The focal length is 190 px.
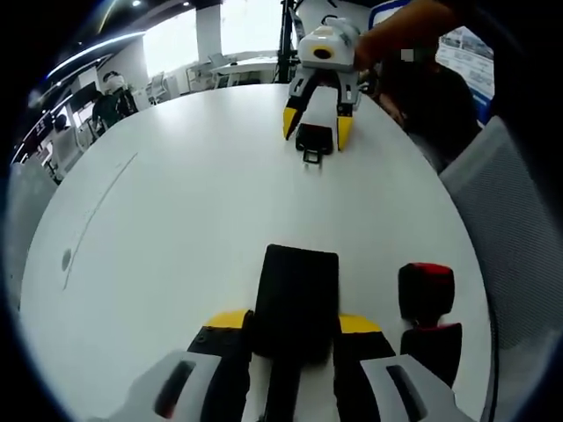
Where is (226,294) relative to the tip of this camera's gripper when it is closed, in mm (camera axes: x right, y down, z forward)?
(-52, -4, 15)

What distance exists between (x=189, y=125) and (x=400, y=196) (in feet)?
1.314

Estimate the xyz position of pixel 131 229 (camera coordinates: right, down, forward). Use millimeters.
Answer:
(-183, 6, 159)

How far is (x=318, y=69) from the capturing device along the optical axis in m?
0.204

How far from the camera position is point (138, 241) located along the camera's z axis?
15.1 centimetres

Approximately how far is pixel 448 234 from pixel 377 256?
12.1cm

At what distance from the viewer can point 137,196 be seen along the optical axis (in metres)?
0.188

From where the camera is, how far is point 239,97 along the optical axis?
0.410 m

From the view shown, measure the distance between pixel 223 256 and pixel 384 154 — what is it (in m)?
0.269

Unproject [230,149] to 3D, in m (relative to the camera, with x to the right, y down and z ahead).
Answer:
(-0.085, -0.107, 0.242)

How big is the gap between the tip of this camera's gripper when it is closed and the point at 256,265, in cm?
5.0

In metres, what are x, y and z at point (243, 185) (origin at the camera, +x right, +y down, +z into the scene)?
(-0.050, -0.042, 0.197)

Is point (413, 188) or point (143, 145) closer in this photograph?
point (413, 188)

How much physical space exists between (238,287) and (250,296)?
0.012m

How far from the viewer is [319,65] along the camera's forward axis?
0.640ft

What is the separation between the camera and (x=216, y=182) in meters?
0.200

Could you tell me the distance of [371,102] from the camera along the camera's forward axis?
434 mm

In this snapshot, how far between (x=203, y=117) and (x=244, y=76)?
7.787 ft

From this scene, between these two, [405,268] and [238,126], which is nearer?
[405,268]

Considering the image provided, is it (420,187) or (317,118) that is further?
(317,118)

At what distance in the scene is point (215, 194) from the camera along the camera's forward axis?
0.189 m

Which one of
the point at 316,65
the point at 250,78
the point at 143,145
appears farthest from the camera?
the point at 250,78

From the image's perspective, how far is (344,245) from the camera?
15.9cm

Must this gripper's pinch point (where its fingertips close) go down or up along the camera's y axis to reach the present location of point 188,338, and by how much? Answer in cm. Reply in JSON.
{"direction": "down", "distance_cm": 2.9}

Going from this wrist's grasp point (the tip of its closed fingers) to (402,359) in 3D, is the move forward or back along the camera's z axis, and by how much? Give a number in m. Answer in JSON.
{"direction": "back", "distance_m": 0.067}

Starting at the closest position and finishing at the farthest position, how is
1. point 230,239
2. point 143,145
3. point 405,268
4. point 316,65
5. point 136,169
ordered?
point 405,268 < point 230,239 < point 316,65 < point 136,169 < point 143,145

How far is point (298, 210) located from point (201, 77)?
14.274 feet
